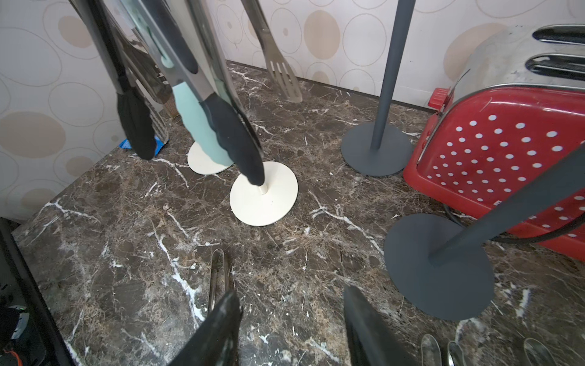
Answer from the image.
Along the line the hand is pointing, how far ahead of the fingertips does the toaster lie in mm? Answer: 158 mm
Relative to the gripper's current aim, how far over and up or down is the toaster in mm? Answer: right by 227 mm, then up by 41 mm
